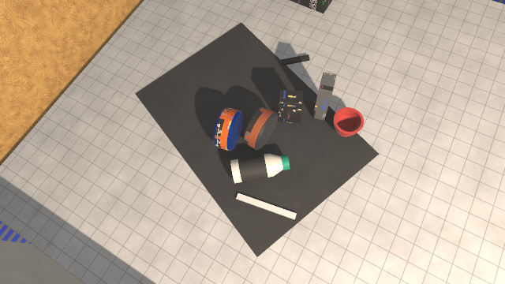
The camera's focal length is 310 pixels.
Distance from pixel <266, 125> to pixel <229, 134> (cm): 7.3 cm
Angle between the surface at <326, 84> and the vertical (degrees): 90°
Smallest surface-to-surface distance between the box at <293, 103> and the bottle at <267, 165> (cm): 8.4 cm
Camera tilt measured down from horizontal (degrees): 67°
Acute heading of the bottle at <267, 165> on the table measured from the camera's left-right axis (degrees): 9°
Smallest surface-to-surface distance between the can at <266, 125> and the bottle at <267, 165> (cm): 1.3 cm
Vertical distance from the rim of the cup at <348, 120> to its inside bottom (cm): 3.4 cm
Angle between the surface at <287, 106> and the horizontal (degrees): 88°
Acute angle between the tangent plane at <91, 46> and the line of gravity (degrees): 0°
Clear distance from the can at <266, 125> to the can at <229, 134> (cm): 1.9 cm
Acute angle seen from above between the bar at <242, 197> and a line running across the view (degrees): 20°
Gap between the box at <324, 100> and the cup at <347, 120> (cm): 1.7 cm
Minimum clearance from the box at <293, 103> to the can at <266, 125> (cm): 0.6 cm
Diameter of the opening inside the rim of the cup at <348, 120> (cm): 5.0 cm
